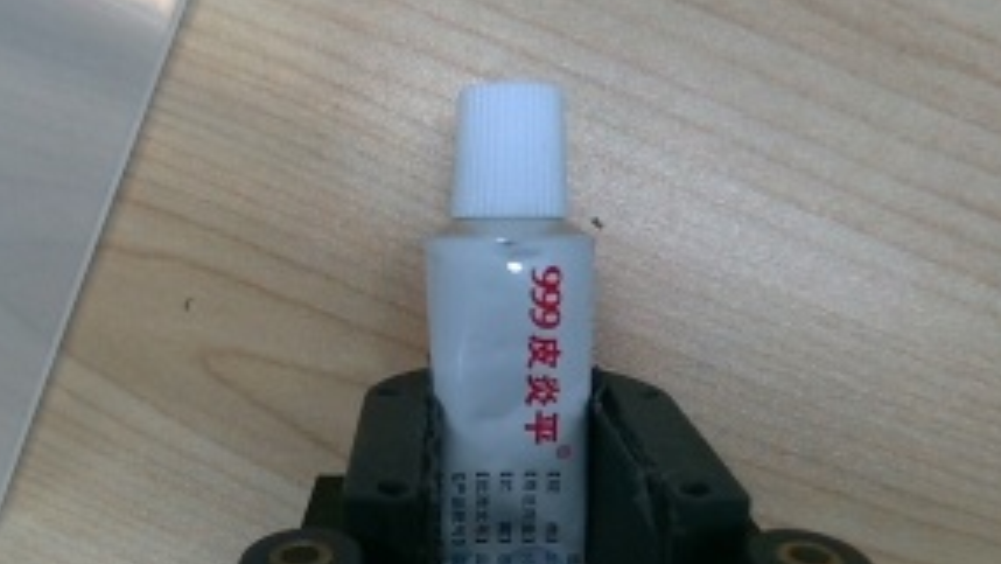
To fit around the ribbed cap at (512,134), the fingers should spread 0.011 metres.
